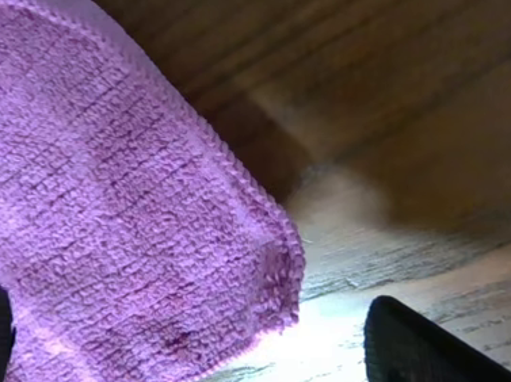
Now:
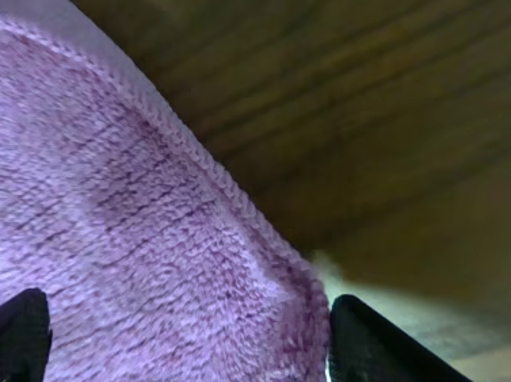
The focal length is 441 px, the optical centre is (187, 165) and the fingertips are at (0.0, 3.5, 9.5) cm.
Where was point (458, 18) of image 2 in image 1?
out of view
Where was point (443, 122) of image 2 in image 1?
[408, 60]
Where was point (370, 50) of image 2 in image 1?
[339, 1]
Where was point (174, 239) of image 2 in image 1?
[171, 189]
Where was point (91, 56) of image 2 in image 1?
[85, 24]
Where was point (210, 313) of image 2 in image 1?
[204, 255]
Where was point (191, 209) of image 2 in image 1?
[184, 161]
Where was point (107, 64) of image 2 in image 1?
[100, 31]
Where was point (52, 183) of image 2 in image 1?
[60, 145]
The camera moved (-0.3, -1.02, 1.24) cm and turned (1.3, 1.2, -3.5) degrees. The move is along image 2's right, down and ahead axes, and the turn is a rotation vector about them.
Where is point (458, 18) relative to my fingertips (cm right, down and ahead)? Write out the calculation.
Same point in image 1: out of view, so can't triangulate
Depth by eye ≈ 9.0 cm
Right of the camera = (x - centre x) × depth / focal length = (458 - 187) × 9.0 / 441 = 5.5 cm
Down from the camera = (y - centre y) × depth / focal length = (18 - 165) × 9.0 / 441 = -3.0 cm
From the fingertips = (right, down, depth) - fingertips = (5.5, -3.0, 9.0) - (0.0, 3.5, 9.5) = (5.5, -6.5, -0.5) cm
Between the fingers? no
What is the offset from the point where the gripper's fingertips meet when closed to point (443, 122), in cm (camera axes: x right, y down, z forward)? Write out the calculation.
Same point in image 1: (408, 60)
Lens distortion: small
Corrected for the turn = (408, 60) rotated by (-1.3, -1.2, 3.5) degrees = (401, 85)
Parallax in x = 401 - 443 = -42 px
Pixels from centre = 401 - 187 = 214 px
Depth = (focal length × move right - pixels from centre × move ahead) / parallax = (441 × (-0.3) - 214 × 1.24) / (-42) = (-132.3 - 265.36) / (-42) = -397.66 / (-42) = 9.5 cm
Right of the camera = (x - centre x) × depth / focal length = (443 - 187) × 9.5 / 441 = 5.5 cm
Down from the camera = (y - centre y) × depth / focal length = (122 - 165) × 9.5 / 441 = -0.9 cm
From the fingertips = (right, down, depth) - fingertips = (5.5, -0.9, 9.5) - (0.0, 3.5, 9.5) = (5.5, -4.4, 0.0) cm
Between the fingers? no
